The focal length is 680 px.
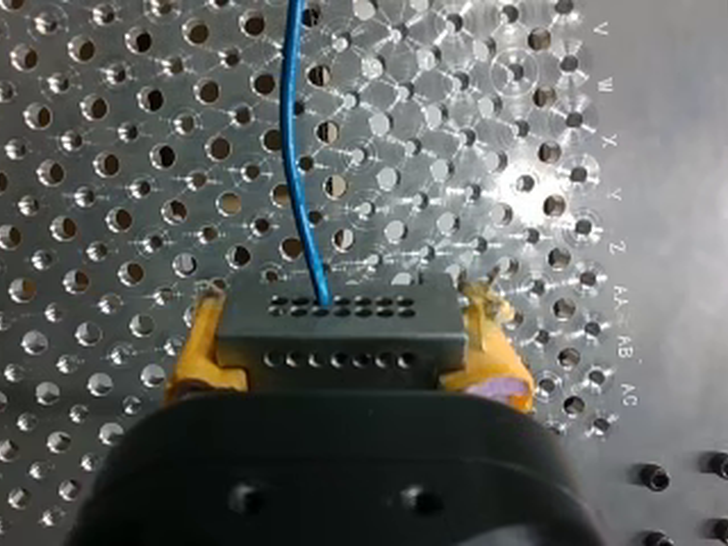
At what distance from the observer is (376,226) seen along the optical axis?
0.269 meters

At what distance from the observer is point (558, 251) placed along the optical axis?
27.7 centimetres

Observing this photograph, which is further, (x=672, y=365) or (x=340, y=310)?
(x=672, y=365)

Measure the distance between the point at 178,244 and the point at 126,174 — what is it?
0.106ft

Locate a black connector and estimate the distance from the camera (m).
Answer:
(337, 310), 0.125 m

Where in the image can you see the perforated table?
(30, 228)

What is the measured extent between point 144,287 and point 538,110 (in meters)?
0.167

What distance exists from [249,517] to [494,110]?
0.724 feet

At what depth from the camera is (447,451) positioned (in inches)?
3.19

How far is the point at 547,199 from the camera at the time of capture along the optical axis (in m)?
0.273

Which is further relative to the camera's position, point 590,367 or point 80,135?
point 590,367

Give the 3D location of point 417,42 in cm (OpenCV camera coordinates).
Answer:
(2.0, -8.6, 25.8)

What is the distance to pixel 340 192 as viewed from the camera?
267mm

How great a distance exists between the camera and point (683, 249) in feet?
0.924

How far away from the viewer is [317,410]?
0.087 m

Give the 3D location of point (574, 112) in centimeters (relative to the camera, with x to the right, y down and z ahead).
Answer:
(8.1, -6.1, 26.8)

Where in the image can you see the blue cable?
(292, 139)

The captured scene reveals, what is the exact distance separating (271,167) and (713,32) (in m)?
0.176

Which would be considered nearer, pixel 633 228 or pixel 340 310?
pixel 340 310

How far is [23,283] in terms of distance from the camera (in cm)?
26.4
